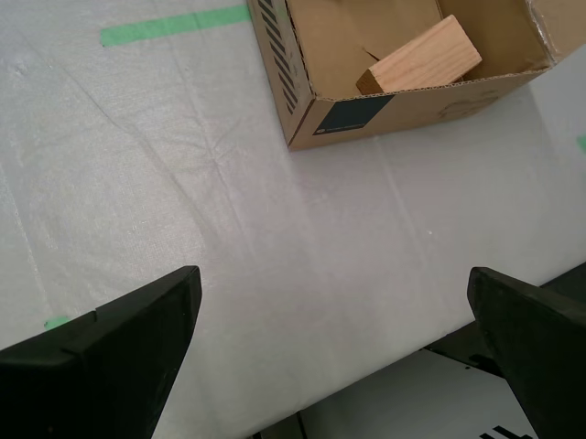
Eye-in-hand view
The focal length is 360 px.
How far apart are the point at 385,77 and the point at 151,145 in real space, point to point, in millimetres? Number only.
236
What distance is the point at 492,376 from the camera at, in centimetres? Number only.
68.2
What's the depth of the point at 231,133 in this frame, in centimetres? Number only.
35.4
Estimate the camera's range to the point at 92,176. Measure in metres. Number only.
0.318
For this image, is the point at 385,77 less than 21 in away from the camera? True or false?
true
